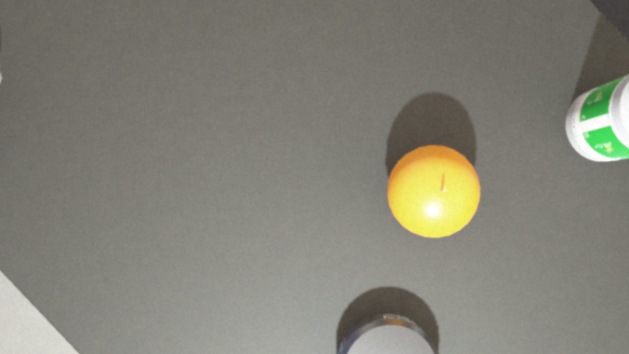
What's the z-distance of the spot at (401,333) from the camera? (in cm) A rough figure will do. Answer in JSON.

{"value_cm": 52}

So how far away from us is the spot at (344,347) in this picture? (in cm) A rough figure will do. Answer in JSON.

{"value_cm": 53}

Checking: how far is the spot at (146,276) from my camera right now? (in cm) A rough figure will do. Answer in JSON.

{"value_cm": 56}

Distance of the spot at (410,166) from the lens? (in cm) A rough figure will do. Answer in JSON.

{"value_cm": 51}

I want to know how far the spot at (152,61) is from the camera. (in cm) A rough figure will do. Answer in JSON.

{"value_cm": 57}

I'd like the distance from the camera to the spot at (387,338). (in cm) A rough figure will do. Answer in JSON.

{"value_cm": 52}

